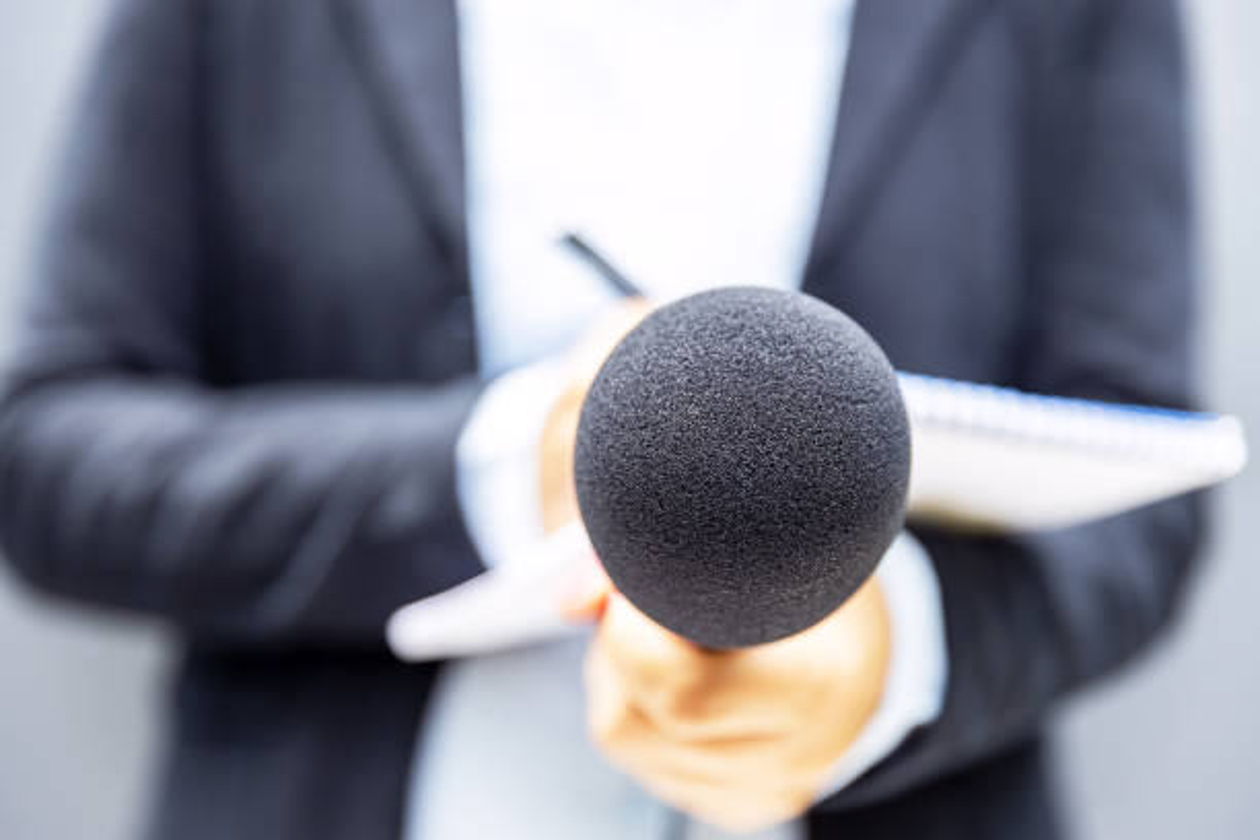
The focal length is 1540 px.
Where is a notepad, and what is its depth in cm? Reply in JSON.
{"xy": [950, 484], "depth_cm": 51.6}
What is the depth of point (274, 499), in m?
0.64
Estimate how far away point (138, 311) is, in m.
0.70
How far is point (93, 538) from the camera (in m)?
0.66
